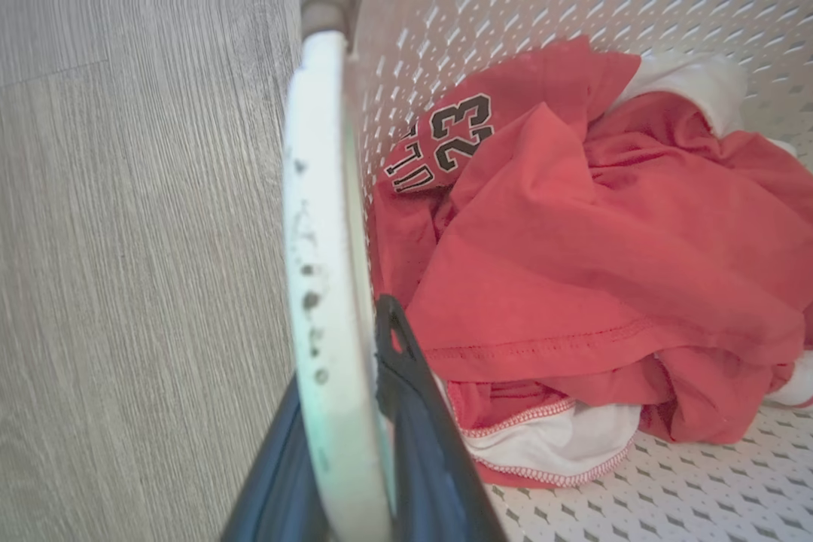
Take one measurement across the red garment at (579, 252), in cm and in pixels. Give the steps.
Real size ≈ 20.3 cm
Edge pixels: (421, 118), (759, 404)
Size in pixels = √((759 - 421)² + (404 - 118)²) = 443 px
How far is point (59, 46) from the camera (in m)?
0.241
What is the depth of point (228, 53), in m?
0.246
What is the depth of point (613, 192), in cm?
15.2
